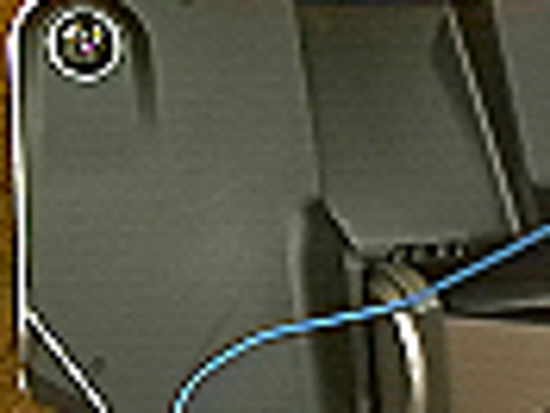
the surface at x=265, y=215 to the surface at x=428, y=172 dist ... 17.3 centimetres
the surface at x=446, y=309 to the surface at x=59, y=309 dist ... 25.9 centimetres
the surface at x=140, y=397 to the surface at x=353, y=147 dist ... 27.4 centimetres
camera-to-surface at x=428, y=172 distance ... 51.9 centimetres
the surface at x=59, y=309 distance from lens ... 39.0 centimetres
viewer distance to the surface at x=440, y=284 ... 37.1 centimetres
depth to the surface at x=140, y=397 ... 39.1 centimetres
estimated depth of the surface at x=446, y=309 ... 35.5 centimetres
